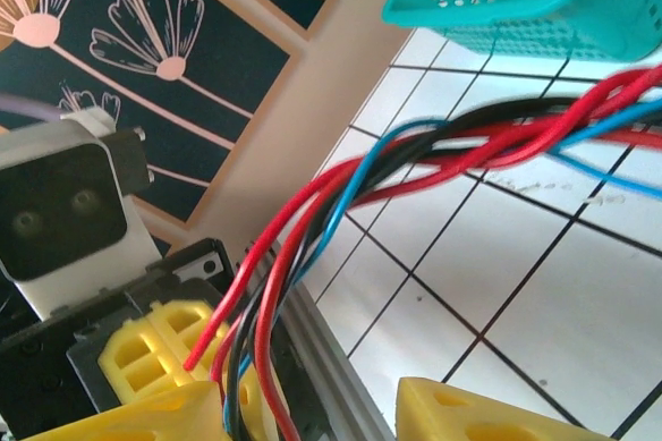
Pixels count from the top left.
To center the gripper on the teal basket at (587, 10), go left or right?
Right, I think.
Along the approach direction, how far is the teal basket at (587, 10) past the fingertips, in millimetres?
231 millimetres in the pointing direction.
